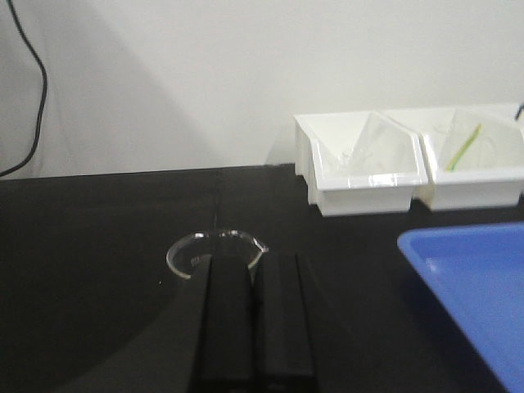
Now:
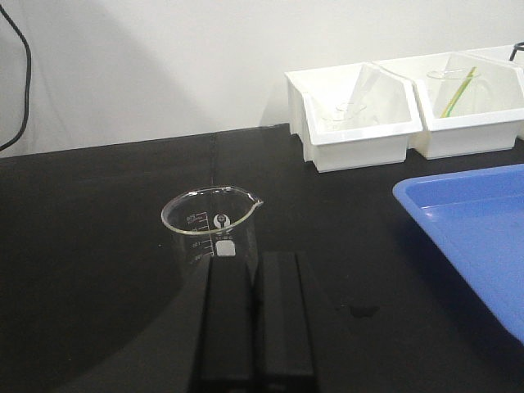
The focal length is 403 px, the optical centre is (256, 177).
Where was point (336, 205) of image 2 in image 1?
[340, 252]
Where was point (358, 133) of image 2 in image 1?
[364, 181]
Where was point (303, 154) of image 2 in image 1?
[307, 196]
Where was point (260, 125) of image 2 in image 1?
[266, 164]
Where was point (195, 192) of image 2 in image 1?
[201, 234]
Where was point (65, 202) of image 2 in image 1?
[67, 230]
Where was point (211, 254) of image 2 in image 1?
hidden
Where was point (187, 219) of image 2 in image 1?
[192, 261]
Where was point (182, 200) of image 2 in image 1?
[188, 242]
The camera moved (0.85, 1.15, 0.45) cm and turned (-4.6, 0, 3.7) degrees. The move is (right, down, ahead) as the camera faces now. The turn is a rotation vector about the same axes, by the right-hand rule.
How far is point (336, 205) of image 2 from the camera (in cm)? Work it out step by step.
Same point in image 1: (340, 252)
Lens distortion: small
Without the rotation = (340, 252) rotated by (4.6, 0, -3.7) degrees = (343, 213)
Shift in y = 213 - 205 = 8 px, too small to triangulate
Estimated depth ≈ 50.6 cm
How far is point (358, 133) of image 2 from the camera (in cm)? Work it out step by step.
Same point in image 1: (364, 181)
Lens distortion: small
Without the rotation = (364, 181) rotated by (4.6, 0, -3.7) degrees = (363, 142)
Shift in y = 142 - 133 = 9 px, too small to triangulate
Estimated depth ≈ 55.3 cm
